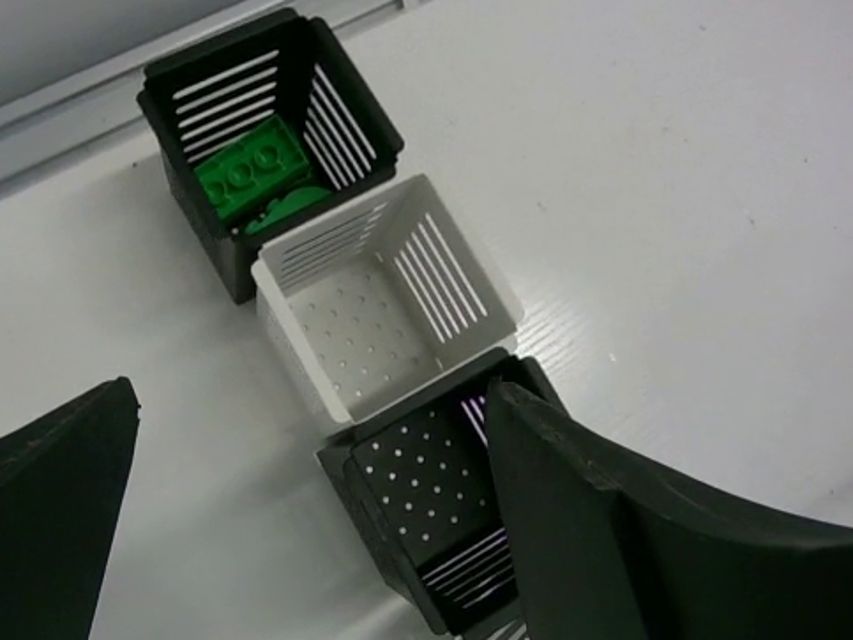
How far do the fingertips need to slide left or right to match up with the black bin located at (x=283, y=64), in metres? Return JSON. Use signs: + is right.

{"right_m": -0.016}

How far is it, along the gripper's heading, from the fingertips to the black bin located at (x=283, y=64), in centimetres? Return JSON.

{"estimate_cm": 20.4}

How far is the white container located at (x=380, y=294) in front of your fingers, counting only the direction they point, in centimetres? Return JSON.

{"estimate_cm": 16.5}

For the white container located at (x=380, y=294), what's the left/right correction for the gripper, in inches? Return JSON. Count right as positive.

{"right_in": 1.2}

